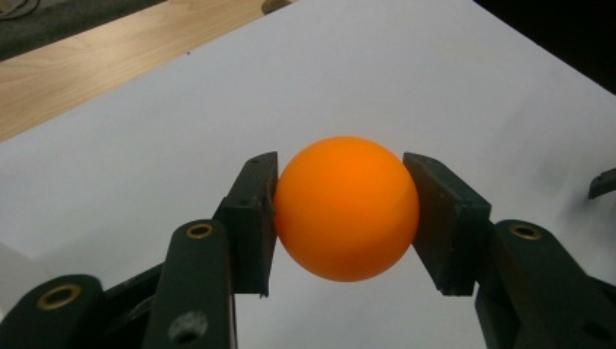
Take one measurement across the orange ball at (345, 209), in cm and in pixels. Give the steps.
Real span ≈ 3.9 cm
Endpoints: (276, 209), (417, 209)
Span in the image = 417 - 276 = 141 px
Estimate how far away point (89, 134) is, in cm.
26.1
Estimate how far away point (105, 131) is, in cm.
26.5
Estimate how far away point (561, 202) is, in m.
0.320
